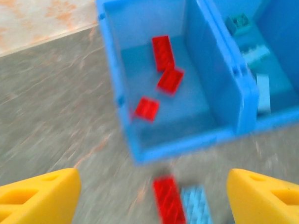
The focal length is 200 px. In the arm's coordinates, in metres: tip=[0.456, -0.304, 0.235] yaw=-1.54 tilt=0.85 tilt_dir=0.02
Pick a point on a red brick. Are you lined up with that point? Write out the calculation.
Red brick: at (168, 199)
Where the gripper would land if lowered straight down: (154, 184)
Error right in the image: about 0.019 m
Error up in the image: about -0.020 m
Image right, in the arm's axes = (cos(yaw), sin(yaw)) = (cos(-1.54), sin(-1.54)) = (0.031, -1.000)
Image up, in the arm's axes = (-sin(yaw), cos(yaw)) = (1.000, 0.031)
Move = error right * image right + error up * image up = 0.019 * (0.031, -1.000) + (-0.020) * (1.000, 0.031) = (-0.019, -0.020) m
Target = tip + move = (0.456, -0.304) + (-0.019, -0.020) = (0.437, -0.324) m
Length of the move = sqrt((-0.019)^2 + (-0.020)^2) = 0.028 m
Lined up (within 0.02 m)? 0.028 >= 0.02, so no
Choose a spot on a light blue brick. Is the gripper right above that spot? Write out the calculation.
Light blue brick: at (196, 207)
Where the gripper would land if lowered straight down: (154, 184)
Error right in the image: about 0.056 m
Error up in the image: about -0.031 m
Image right, in the arm's axes = (cos(yaw), sin(yaw)) = (cos(-1.54), sin(-1.54)) = (0.031, -1.000)
Image up, in the arm's axes = (-sin(yaw), cos(yaw)) = (1.000, 0.031)
Move = error right * image right + error up * image up = 0.056 * (0.031, -1.000) + (-0.031) * (1.000, 0.031) = (-0.029, -0.057) m
Target = tip + move = (0.456, -0.304) + (-0.029, -0.057) = (0.427, -0.361) m
Length of the move = sqrt((-0.029)^2 + (-0.057)^2) = 0.064 m
Lined up (within 0.02 m)? 0.064 >= 0.02, so no
